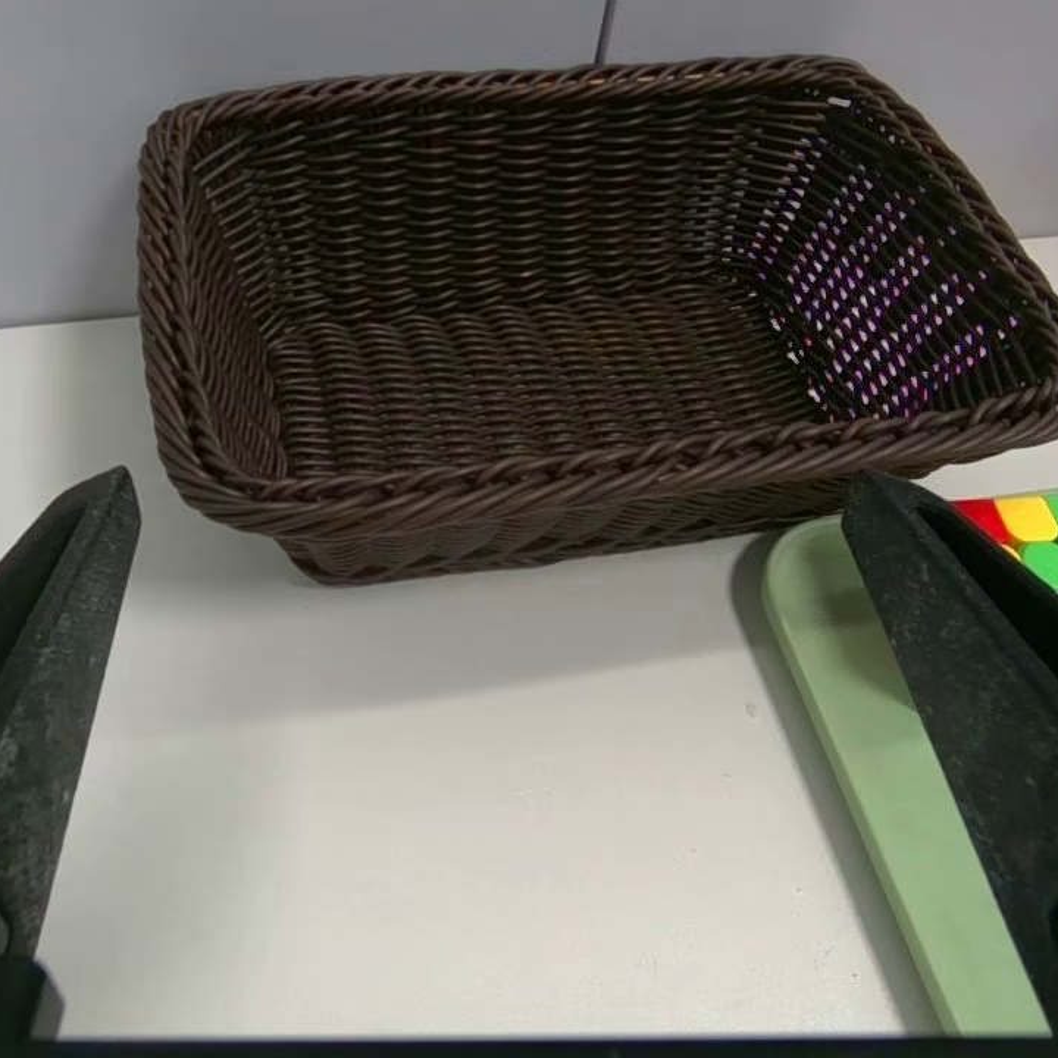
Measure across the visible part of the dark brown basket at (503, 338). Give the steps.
Real span ≈ 30.0 cm
Edges: (144, 354), (1031, 257)
Span in pixels = √((1031 - 144)² + (354 - 257)²) = 892 px
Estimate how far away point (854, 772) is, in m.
0.31
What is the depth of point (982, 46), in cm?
39.9
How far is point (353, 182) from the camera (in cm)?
38.5
